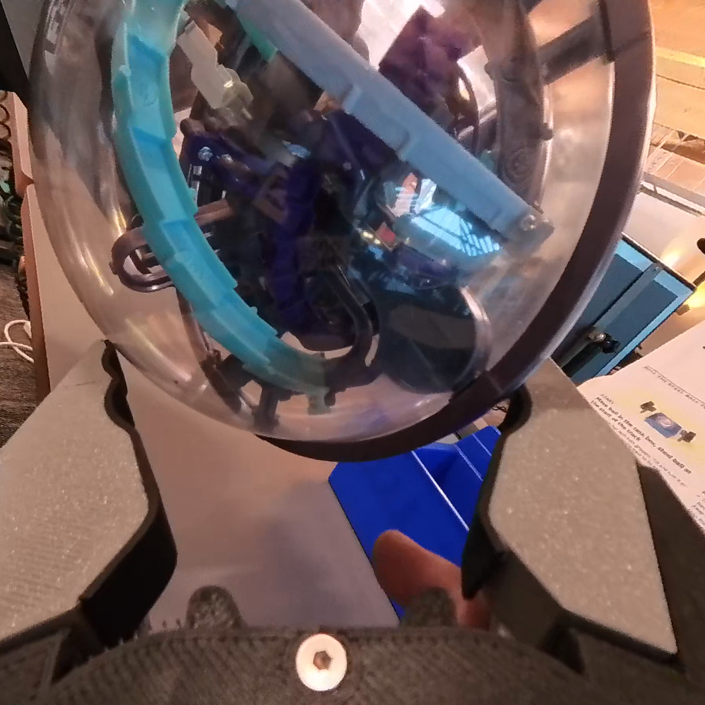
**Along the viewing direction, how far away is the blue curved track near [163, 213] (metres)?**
Depth: 0.083 metres.

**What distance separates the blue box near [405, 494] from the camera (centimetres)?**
34.0 centimetres or so.

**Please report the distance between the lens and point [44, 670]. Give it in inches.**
I'd estimate 1.9 inches.

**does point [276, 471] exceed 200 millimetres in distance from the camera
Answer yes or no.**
yes

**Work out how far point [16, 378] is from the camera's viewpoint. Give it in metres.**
1.182 metres.

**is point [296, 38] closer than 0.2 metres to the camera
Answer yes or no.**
yes

